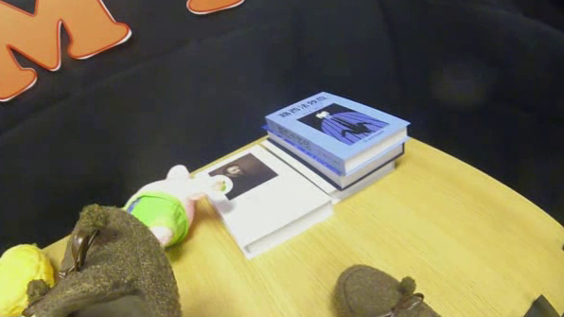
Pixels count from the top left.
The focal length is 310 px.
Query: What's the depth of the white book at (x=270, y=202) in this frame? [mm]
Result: 511mm.
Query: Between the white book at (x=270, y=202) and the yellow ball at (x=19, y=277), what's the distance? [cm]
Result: 47.9cm.
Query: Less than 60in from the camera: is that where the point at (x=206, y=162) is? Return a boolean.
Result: True
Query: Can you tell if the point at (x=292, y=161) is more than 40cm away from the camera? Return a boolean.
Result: True
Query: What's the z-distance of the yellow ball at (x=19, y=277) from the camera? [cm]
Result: 35.7cm.
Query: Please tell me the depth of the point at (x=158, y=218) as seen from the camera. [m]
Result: 0.423m.
